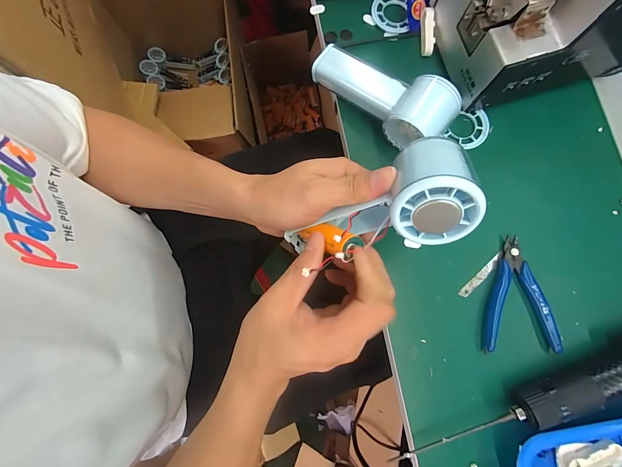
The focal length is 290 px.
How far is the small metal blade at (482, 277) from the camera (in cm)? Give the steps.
Opposite edges: (458, 295), (501, 253)
Real size ≈ 6.3 cm
Size in the image = √((501 - 458)² + (295 - 253)²) = 60 px
Depth = focal length · real size / size in the image = 290 · 6.3 / 60 = 30.4 cm
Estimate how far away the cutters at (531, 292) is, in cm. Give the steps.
Opposite edges: (508, 236), (560, 352)
Real size ≈ 13.0 cm
Size in the image = √((560 - 508)² + (352 - 236)²) = 127 px
Depth = focal length · real size / size in the image = 290 · 13.0 / 127 = 29.7 cm
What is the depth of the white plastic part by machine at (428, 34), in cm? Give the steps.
Opposite edges: (427, 6), (428, 56)
Real size ≈ 5.8 cm
Size in the image = √((428 - 427)² + (56 - 6)²) = 50 px
Depth = focal length · real size / size in the image = 290 · 5.8 / 50 = 33.6 cm
